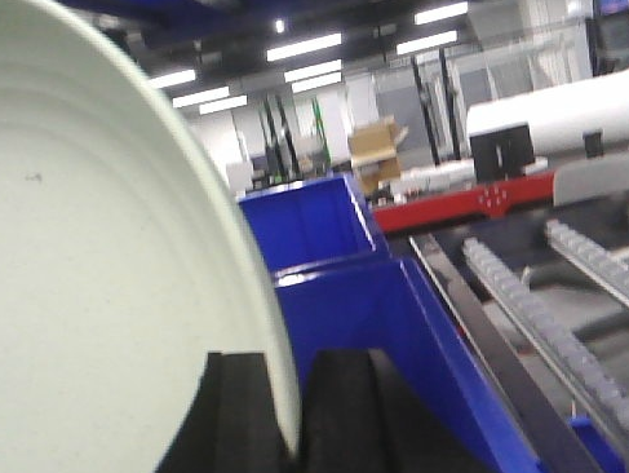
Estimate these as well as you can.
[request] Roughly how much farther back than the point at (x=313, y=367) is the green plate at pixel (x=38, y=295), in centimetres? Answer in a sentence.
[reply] The depth of the green plate at pixel (x=38, y=295) exceeds that of the point at (x=313, y=367) by 6.8 cm.
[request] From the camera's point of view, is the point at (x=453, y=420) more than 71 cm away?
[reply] no
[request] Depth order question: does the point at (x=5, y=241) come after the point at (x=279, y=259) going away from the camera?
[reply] no
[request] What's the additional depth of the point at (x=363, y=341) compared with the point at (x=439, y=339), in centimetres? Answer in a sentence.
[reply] Taking the point at (x=439, y=339) as the reference, the point at (x=363, y=341) is farther away by 21.4 cm.
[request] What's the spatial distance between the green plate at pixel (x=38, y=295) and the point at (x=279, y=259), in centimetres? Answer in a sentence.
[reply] The estimated distance from the point at (x=279, y=259) to the green plate at pixel (x=38, y=295) is 96.7 cm.
